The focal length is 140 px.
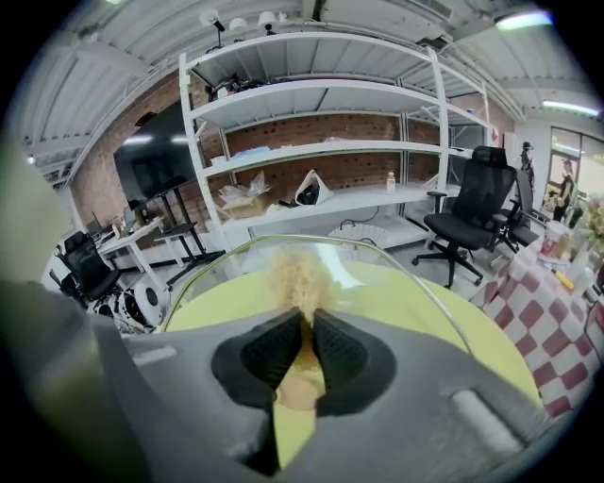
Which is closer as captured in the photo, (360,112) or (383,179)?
(360,112)

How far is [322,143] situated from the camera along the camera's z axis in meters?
0.817

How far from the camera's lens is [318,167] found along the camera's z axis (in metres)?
1.499

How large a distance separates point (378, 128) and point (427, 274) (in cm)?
164.2

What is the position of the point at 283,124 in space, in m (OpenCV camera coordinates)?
(-0.227, -1.162, 1.250)

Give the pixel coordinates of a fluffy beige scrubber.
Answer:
(297, 274)

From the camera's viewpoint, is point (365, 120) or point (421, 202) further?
point (421, 202)

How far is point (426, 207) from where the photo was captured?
5.574 ft

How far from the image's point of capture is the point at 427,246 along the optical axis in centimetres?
128.8

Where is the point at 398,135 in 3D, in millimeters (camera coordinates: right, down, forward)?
(1150, -1236, 1350)

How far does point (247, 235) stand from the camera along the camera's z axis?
1.677m

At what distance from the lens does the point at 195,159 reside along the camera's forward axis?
76.5 centimetres

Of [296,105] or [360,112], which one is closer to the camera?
[296,105]

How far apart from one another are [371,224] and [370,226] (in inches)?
24.04

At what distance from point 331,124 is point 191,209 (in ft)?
6.421

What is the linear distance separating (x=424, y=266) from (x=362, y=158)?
4.361 ft

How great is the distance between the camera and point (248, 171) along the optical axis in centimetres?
141.5

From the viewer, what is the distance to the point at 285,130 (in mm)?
1287
